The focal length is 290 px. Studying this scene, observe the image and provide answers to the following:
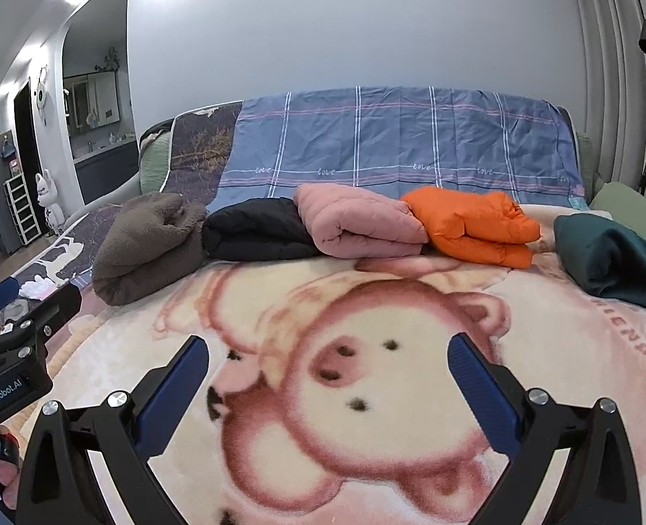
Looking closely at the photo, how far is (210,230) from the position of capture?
1.604 feet

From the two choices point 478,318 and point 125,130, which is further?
point 125,130

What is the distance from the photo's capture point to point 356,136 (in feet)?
3.426

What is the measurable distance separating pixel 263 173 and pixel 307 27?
0.770m

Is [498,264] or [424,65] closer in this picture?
[498,264]

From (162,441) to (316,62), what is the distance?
141.9cm

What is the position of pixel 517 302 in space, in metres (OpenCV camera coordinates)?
(0.275, 0.058, 0.340)

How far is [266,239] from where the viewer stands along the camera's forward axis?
0.505m

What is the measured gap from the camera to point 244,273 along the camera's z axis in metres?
0.482

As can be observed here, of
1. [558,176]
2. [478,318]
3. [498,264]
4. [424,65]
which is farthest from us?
[424,65]

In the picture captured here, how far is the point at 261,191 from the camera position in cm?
104.5

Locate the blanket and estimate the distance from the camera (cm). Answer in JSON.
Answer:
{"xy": [381, 442], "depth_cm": 22.2}

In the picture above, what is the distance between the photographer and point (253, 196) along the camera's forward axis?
1.030m

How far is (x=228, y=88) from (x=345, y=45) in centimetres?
62.9

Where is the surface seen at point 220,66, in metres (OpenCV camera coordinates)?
(-0.548, -1.019, 1.186)

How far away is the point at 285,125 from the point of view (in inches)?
43.37

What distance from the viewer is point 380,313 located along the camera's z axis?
1.211 feet

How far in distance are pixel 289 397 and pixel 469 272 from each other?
326mm
